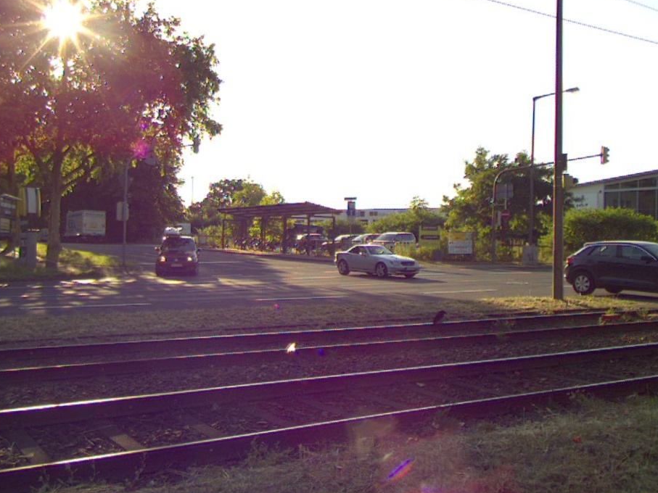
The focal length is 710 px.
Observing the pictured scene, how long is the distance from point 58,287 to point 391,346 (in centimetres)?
1273

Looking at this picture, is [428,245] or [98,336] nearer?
[98,336]

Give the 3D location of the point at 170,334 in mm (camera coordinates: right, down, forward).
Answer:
(-2270, 1209, 9997)

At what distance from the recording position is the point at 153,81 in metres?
36.7

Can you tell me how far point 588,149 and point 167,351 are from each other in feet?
113

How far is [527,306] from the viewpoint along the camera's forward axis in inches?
635

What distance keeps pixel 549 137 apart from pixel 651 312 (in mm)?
4928

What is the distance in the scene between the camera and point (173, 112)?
43.9m

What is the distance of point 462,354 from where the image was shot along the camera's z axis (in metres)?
9.61

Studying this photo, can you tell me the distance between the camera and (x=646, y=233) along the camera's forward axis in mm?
57225

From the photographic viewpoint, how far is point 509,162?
43.5 meters

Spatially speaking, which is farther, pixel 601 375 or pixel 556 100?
pixel 556 100

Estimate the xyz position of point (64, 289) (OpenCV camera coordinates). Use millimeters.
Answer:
(-7212, 1132, 18688)

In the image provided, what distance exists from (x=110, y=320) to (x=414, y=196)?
60823 mm

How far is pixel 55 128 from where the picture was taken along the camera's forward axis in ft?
134

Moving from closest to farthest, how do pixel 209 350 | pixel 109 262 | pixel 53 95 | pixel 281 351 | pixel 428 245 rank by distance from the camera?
pixel 209 350 < pixel 281 351 < pixel 109 262 < pixel 53 95 < pixel 428 245

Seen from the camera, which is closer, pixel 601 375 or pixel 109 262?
pixel 601 375

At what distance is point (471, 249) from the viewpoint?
4710cm

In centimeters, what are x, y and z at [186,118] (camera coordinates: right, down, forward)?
(-975, -837, 4754)

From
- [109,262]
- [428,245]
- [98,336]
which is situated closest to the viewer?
[98,336]

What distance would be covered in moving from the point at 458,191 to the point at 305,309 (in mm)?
38874

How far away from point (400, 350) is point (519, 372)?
159 centimetres

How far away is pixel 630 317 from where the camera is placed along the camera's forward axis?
562 inches
